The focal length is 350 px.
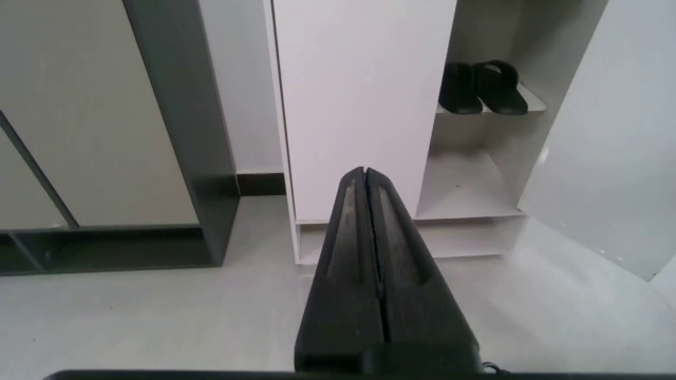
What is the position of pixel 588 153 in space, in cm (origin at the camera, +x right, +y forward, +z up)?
(39.1, 53.6, 6.4)

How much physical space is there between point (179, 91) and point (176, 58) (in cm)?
5.1

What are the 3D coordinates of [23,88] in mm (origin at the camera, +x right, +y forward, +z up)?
(-432, 472, 147)

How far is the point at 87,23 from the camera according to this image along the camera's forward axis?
1.403ft

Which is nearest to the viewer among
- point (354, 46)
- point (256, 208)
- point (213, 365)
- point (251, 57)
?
point (354, 46)

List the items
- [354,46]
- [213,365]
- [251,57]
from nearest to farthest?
[354,46], [213,365], [251,57]

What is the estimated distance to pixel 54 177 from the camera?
1.852 feet

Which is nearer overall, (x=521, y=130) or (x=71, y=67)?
(x=71, y=67)

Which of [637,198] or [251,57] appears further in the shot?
[251,57]

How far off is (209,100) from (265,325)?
0.455 m

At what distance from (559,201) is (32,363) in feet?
3.080

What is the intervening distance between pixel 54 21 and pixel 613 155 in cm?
78.0

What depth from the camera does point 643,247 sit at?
0.526 m

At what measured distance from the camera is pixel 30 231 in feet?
2.072

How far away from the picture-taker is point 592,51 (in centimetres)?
48.4

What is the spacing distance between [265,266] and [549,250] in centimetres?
61.9

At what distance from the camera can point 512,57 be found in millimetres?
713

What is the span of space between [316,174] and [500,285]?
44.5 cm

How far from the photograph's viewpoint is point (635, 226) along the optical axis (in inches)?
20.59

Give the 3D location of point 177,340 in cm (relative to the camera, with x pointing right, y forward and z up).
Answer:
(-28.4, 61.1, -25.9)

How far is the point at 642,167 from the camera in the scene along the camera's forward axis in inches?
19.14

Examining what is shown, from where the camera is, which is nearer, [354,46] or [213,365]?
[354,46]

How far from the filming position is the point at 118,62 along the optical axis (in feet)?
1.507
